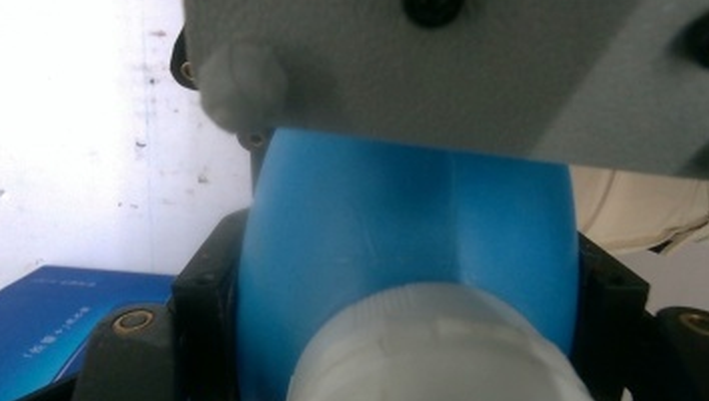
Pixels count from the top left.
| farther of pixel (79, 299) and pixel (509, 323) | Pixel (79, 299) |
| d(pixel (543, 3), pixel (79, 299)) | 13.2 in |
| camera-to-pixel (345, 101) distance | 1.8 in |
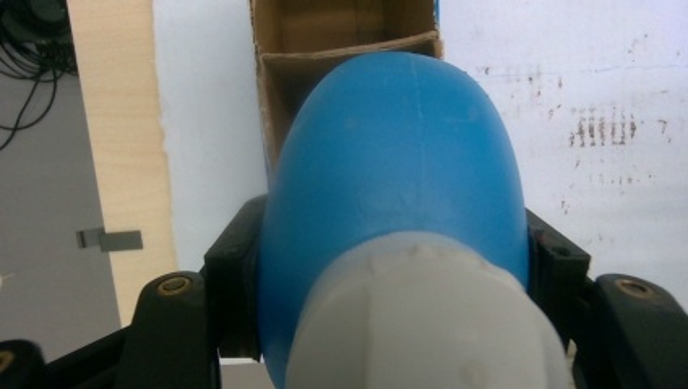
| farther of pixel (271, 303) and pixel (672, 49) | Pixel (672, 49) |
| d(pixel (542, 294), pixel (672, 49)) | 17.2 in |
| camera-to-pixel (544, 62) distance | 13.9 in |
